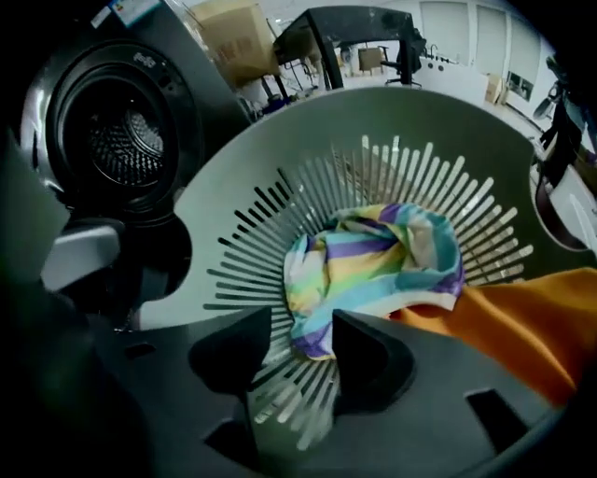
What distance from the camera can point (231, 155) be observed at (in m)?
0.125

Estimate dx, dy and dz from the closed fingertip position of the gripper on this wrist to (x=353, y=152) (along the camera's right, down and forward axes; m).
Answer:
(0.077, -0.170, 0.055)

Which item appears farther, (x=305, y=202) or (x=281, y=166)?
(x=305, y=202)

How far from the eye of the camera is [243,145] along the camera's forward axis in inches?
4.97

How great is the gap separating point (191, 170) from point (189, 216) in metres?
0.250

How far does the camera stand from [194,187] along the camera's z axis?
113mm

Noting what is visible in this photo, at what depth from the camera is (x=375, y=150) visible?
151mm

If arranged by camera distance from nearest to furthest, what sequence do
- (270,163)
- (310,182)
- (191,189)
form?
(191,189), (270,163), (310,182)

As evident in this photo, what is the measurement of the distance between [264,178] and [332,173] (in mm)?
99

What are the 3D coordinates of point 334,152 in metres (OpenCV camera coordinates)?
(0.046, -0.117, 0.166)

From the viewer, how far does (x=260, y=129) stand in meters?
0.124

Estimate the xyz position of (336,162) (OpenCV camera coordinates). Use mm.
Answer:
(51, -109, 179)

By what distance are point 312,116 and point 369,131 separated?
69 mm

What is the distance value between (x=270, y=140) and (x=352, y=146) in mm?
102

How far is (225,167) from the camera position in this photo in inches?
4.98

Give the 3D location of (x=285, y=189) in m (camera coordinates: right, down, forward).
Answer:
(-0.020, -0.072, 0.192)

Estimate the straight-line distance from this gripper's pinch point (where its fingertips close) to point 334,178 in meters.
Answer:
0.185

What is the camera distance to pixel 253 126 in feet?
0.384

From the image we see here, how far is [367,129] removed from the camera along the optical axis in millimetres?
130

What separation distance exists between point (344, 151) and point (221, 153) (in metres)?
0.148

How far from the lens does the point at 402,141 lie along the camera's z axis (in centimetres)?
12.5

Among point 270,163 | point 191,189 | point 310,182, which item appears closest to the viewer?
point 191,189

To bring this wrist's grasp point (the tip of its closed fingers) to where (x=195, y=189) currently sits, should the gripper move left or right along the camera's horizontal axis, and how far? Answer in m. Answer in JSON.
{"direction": "left", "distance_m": 0.094}

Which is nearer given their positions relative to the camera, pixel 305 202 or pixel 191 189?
pixel 191 189

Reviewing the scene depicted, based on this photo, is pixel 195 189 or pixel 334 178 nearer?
pixel 195 189

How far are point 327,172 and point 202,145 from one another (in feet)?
0.874
